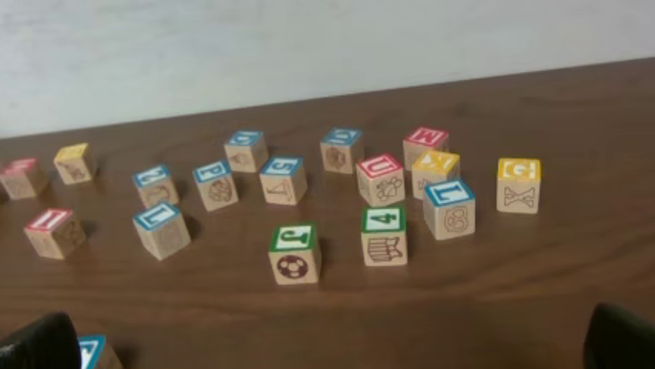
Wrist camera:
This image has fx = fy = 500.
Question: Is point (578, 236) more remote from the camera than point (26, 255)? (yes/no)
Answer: no

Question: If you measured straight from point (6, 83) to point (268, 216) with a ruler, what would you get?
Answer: about 43.7 centimeters

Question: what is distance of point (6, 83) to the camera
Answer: about 62.3 centimeters

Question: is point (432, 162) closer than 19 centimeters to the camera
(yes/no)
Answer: no

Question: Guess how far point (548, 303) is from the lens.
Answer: about 30.4 centimeters

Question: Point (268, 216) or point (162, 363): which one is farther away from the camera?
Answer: point (268, 216)

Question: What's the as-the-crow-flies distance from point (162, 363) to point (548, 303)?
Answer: about 23.9 centimeters

